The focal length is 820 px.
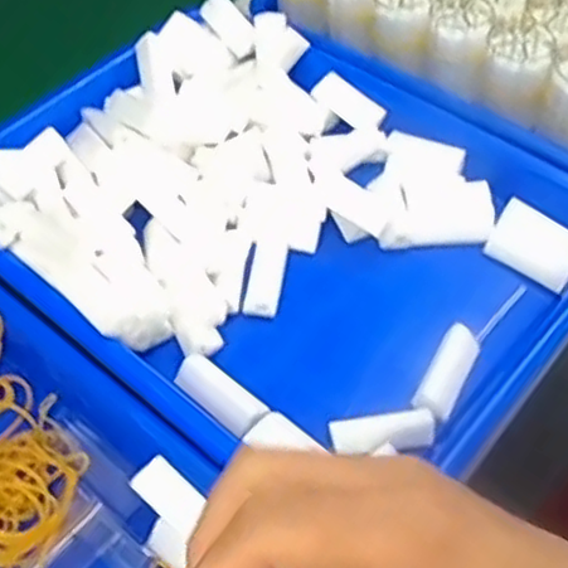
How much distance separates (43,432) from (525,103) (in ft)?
1.074

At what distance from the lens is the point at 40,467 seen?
1.209 feet

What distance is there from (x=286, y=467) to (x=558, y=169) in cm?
29.2

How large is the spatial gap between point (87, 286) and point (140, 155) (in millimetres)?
99

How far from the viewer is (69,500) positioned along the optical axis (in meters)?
0.360

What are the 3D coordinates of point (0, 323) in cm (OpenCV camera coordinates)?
(-14.6, 2.0, 41.8)

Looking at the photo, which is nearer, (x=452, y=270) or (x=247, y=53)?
(x=452, y=270)

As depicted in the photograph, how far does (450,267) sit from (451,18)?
0.158 metres

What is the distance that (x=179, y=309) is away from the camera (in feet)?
1.370

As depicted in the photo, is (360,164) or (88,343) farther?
(360,164)

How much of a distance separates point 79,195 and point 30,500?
0.551 feet

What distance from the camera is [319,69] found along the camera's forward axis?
1.711 ft

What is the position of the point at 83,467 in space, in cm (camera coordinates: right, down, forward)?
(-9.0, 8.3, 37.0)

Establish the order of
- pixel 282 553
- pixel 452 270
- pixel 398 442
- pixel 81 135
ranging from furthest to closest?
pixel 81 135 → pixel 452 270 → pixel 398 442 → pixel 282 553

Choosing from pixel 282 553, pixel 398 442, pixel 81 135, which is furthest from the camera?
pixel 81 135

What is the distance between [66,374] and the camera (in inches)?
15.63

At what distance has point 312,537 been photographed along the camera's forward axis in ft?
0.709

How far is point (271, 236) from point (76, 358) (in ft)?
0.419

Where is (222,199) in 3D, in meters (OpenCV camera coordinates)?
(-0.035, -0.048, 0.465)

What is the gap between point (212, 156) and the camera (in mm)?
480

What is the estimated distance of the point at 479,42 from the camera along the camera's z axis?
48.3 cm

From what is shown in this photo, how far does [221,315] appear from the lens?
418 millimetres
